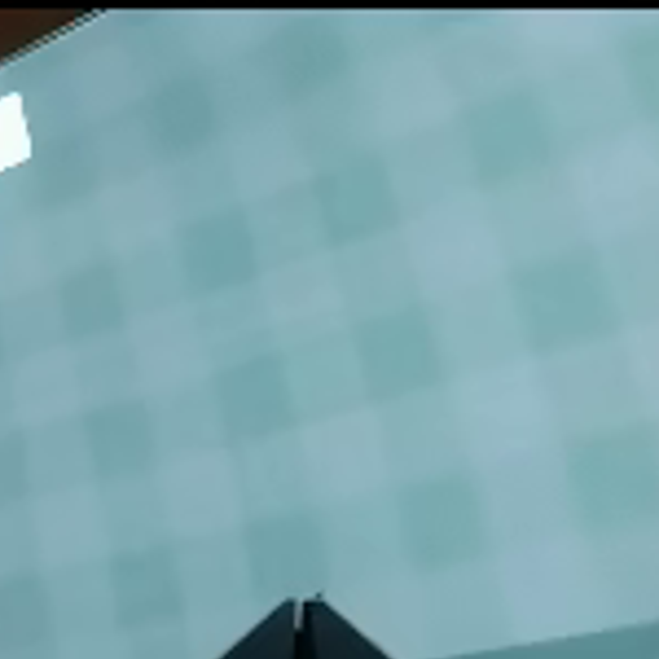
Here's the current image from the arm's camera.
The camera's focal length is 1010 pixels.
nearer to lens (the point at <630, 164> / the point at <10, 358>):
the point at <630, 164>
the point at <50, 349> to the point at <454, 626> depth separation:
4.1 inches
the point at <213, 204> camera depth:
21.3 inches
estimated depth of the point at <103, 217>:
22.2 inches
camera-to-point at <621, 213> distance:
18.4 inches
